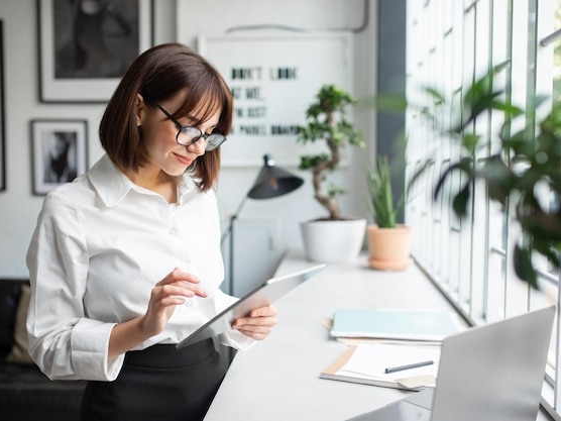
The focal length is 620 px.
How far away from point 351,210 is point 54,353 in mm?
2493

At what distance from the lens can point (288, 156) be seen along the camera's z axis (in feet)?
11.4

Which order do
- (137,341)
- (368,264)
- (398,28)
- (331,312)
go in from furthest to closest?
(398,28) > (368,264) > (331,312) > (137,341)

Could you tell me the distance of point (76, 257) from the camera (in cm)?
125

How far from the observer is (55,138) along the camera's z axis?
357 centimetres

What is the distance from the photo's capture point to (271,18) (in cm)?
346

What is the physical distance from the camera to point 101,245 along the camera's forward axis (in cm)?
128

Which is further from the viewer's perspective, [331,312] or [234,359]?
[331,312]

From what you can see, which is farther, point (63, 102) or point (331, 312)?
point (63, 102)

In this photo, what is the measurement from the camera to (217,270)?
4.83 ft

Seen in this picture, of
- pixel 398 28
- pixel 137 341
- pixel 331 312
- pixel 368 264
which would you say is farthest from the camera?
pixel 398 28

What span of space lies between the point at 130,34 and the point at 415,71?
1.59 metres

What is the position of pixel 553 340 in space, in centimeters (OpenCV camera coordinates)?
(64, 31, 146)

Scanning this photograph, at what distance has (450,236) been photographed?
227cm

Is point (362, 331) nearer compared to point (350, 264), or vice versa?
point (362, 331)

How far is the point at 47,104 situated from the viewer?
3.57 meters

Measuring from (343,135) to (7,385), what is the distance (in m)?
1.97

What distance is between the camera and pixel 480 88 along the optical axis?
1.37ft

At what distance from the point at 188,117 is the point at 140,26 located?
2397mm

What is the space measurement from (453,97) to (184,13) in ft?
10.7

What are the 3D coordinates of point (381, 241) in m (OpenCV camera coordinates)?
(0.43, 0.13, 2.65)

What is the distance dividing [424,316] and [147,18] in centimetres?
249

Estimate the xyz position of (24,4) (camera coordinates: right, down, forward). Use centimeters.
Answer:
(-146, -118, 355)
